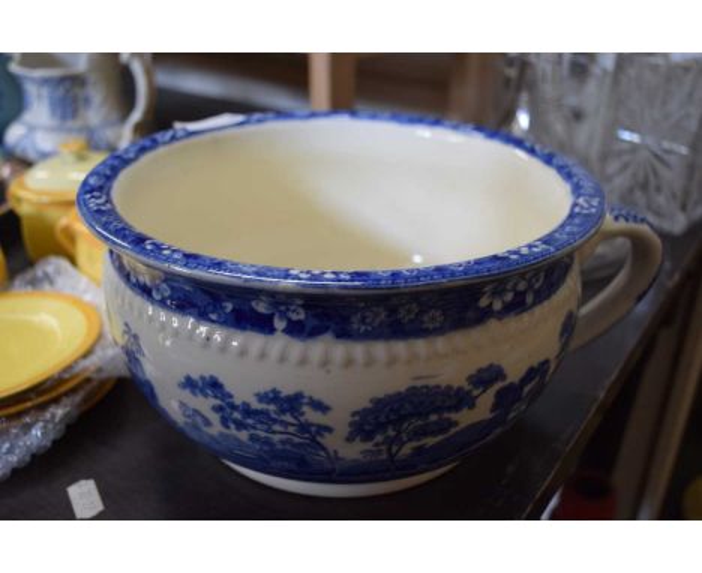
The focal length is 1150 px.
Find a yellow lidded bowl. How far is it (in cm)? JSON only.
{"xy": [50, 197], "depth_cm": 76.0}
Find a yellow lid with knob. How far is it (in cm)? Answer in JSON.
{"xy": [63, 168], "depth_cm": 78.5}
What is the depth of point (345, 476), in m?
0.559
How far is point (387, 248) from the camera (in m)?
0.744
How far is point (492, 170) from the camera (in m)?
0.677
